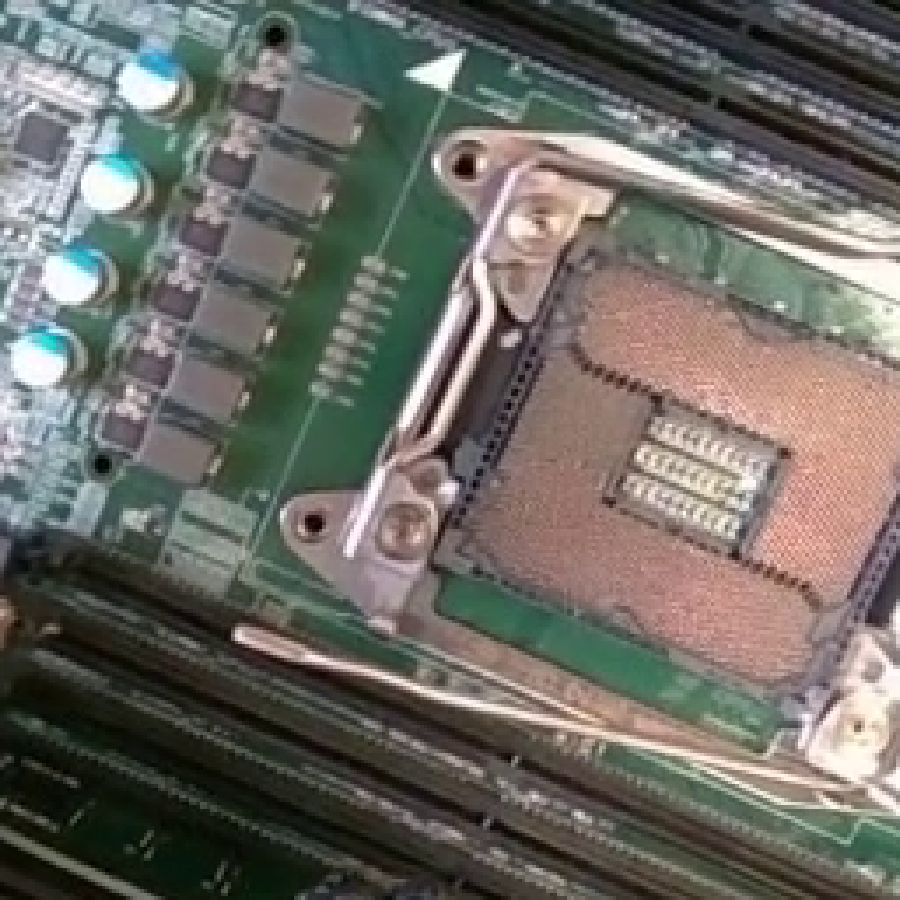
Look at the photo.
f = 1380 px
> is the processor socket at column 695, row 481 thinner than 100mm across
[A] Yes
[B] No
[A] Yes
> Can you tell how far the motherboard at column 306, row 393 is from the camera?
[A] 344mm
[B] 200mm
[B] 200mm
